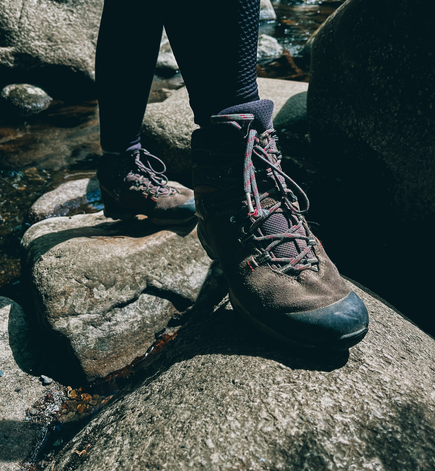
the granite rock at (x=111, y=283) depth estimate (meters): 0.54
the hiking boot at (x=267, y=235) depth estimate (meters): 0.40
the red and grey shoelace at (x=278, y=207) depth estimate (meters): 0.41
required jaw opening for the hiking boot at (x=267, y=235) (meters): 0.10
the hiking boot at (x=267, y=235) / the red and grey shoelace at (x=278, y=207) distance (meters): 0.03
